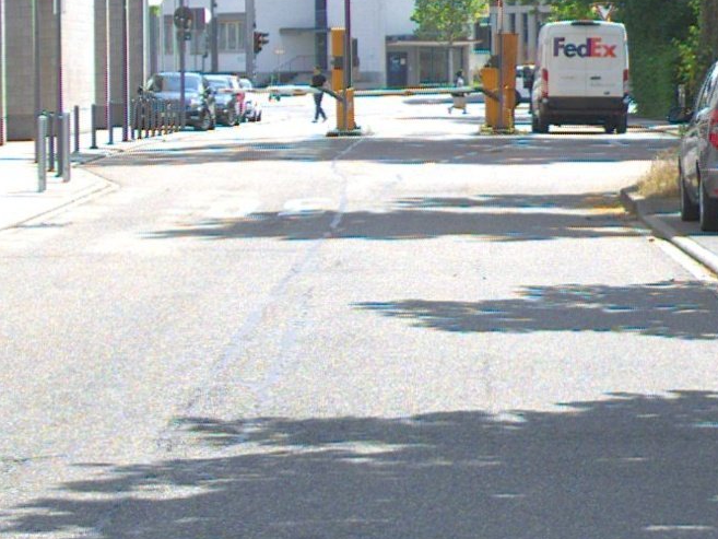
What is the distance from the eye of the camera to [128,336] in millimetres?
21311

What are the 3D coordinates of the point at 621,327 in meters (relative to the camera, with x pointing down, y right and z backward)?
(0.34, 1.53, -21.90)

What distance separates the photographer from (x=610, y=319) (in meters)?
22.3

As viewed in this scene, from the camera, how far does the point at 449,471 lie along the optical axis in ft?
47.7

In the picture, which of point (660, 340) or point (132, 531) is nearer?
point (132, 531)

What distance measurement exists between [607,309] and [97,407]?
266 inches

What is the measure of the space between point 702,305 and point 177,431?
8.25 meters

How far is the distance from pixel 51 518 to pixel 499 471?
216 centimetres

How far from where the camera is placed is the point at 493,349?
795 inches

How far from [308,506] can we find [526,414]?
11.6ft

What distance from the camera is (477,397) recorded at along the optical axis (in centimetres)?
1751

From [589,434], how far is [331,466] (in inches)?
64.5

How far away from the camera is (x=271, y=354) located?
19.6 m

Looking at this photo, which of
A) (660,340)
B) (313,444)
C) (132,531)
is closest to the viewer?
(132,531)

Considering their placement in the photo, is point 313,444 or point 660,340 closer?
point 313,444

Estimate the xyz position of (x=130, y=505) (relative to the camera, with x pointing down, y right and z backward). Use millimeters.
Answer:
(828, -805, -13326)

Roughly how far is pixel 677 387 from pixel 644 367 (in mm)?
1074

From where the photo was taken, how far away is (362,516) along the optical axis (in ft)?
42.6

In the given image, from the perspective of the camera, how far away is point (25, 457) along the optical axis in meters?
15.1

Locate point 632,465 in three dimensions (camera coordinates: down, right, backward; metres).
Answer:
(0.76, 1.08, -14.74)

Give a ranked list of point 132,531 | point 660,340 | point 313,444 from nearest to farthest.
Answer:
1. point 132,531
2. point 313,444
3. point 660,340

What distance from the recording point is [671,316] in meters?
22.8
